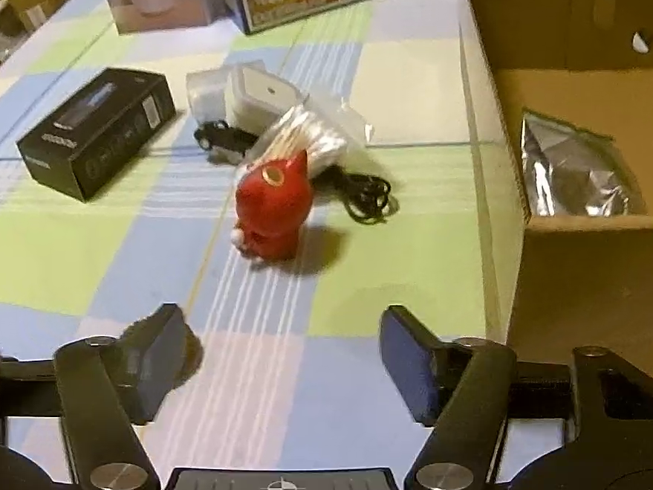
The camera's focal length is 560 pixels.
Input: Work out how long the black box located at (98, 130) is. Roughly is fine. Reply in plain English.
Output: About 0.14 m.
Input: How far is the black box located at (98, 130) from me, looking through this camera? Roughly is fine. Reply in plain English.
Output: Roughly 0.43 m from the viewpoint.
